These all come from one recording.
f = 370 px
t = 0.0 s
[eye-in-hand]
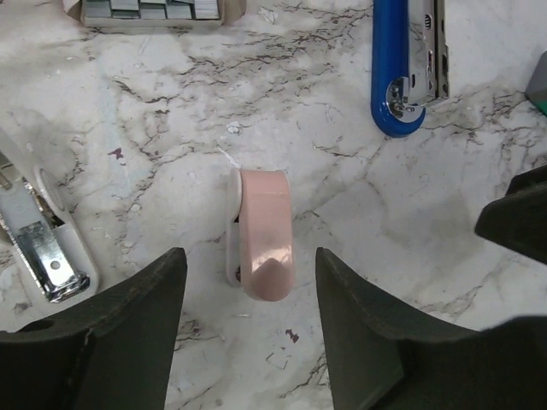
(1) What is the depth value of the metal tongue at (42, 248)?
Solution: 156 mm
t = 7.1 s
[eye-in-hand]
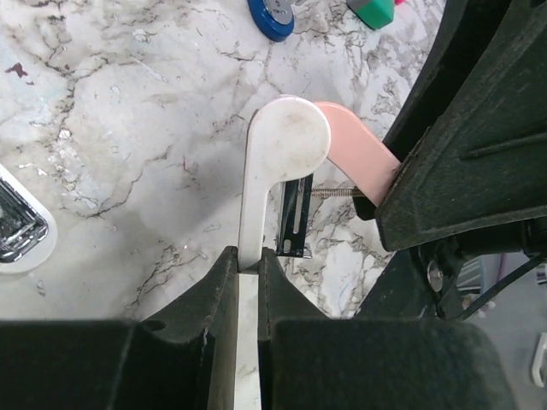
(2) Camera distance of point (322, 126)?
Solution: 115 mm
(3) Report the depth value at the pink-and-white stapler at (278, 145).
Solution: 118 mm
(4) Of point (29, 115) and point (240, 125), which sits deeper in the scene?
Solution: point (240, 125)
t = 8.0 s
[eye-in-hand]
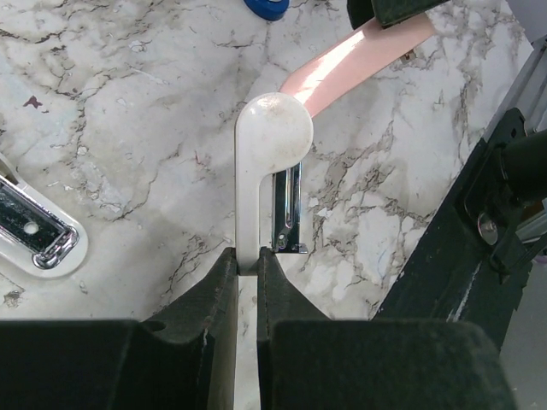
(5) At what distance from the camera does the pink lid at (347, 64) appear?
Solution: 123 mm
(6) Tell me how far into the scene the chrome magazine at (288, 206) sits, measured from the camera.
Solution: 132 mm
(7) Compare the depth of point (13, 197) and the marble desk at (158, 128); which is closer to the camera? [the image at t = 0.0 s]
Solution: point (13, 197)
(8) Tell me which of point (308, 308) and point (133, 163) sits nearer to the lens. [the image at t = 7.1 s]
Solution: point (308, 308)
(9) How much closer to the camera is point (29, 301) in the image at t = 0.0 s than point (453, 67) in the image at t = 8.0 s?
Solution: 216 mm
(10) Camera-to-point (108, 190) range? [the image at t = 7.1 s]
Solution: 159 mm
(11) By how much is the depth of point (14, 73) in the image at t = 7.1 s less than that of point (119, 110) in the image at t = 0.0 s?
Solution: 42 mm
